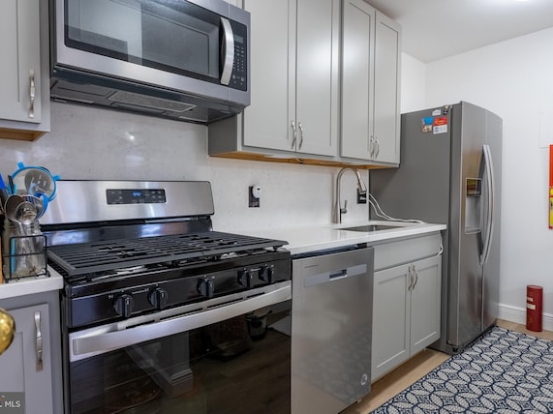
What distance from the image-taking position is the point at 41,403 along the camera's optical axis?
0.93m

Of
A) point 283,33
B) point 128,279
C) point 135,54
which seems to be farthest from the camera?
point 283,33

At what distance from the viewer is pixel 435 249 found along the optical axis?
8.18ft

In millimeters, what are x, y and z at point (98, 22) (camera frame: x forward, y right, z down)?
(1188, -597, -617)

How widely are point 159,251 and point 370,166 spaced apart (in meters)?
1.97

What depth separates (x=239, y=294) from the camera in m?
1.26

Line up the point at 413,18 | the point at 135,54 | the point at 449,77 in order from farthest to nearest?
the point at 449,77, the point at 413,18, the point at 135,54

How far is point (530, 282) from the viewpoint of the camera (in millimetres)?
3078

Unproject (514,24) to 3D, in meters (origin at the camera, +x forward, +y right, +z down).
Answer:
(2.86, 1.86, -1.43)

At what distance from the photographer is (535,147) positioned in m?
3.02

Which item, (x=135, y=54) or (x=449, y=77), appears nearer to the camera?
(x=135, y=54)

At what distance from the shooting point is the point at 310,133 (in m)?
2.01

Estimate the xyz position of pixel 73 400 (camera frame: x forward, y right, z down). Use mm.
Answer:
(923, -530, 506)

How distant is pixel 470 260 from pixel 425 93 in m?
1.86

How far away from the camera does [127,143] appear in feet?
5.33

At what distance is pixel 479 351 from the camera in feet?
8.41

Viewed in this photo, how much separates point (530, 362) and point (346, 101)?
208 cm

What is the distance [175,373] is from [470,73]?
11.6 ft

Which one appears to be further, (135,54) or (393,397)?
(393,397)

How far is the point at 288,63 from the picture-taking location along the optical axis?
1869 mm

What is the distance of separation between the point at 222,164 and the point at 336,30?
107 cm

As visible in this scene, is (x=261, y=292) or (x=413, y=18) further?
(x=413, y=18)

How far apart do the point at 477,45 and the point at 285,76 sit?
2.36 meters
